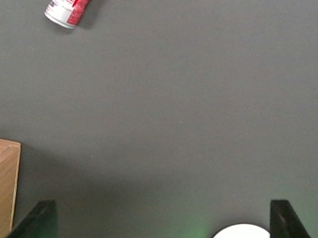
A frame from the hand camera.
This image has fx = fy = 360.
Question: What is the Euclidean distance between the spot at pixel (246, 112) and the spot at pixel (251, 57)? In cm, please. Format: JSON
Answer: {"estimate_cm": 10}

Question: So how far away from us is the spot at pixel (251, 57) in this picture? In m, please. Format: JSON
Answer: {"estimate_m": 0.62}

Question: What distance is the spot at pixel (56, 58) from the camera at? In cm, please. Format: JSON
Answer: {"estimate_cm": 64}

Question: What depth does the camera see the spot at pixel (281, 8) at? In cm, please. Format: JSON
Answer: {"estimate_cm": 59}

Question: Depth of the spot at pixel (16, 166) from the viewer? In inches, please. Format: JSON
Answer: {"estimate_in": 27}

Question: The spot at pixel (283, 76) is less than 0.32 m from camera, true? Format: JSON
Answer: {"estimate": false}

